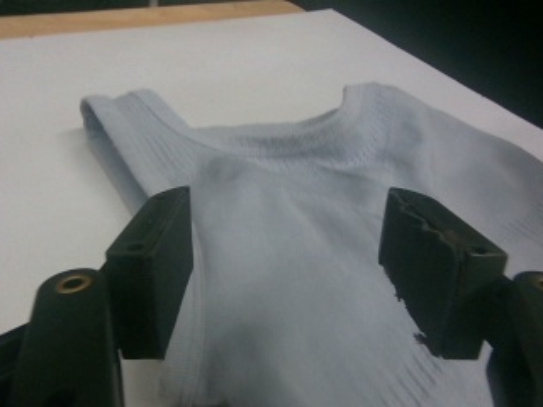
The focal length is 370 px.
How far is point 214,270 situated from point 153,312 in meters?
0.089

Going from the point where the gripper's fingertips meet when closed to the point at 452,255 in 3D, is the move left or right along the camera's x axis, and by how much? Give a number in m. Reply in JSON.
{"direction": "right", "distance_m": 0.031}

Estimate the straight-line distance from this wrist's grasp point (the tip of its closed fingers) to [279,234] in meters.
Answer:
0.064

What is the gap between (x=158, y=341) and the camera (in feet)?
0.248

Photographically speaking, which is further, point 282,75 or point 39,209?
point 282,75

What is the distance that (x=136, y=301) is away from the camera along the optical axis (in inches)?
2.85

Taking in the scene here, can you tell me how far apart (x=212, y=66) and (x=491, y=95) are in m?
0.361

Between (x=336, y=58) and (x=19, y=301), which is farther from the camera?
(x=336, y=58)

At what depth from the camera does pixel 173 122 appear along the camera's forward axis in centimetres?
23.3

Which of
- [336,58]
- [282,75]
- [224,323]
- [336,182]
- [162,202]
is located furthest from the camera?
[336,58]

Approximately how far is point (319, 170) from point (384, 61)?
0.284 m

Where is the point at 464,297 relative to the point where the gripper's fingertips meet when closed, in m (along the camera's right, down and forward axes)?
(0.034, 0.011, -0.040)

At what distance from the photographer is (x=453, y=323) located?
7.6 cm

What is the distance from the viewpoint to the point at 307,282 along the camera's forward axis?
16.8cm

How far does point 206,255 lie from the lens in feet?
0.541

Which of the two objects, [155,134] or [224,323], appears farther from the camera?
[155,134]

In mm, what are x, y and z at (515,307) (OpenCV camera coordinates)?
(42, 18, 66)

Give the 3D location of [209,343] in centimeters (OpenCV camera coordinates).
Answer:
(-2.5, 5.7, 14.9)

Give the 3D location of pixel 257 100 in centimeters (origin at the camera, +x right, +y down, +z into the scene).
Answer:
(-1.3, -9.0, 32.5)

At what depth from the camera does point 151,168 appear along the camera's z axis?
8.10 inches

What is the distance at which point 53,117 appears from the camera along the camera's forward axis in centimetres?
25.5

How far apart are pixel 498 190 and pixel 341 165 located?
11.5cm

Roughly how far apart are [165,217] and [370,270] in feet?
0.408

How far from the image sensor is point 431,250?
0.267 feet

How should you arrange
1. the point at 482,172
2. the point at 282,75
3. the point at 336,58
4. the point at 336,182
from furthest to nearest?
1. the point at 336,58
2. the point at 282,75
3. the point at 482,172
4. the point at 336,182

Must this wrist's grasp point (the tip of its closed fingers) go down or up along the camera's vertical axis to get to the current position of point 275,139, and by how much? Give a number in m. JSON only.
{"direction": "up", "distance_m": 0.047}

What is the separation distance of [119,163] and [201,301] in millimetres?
123
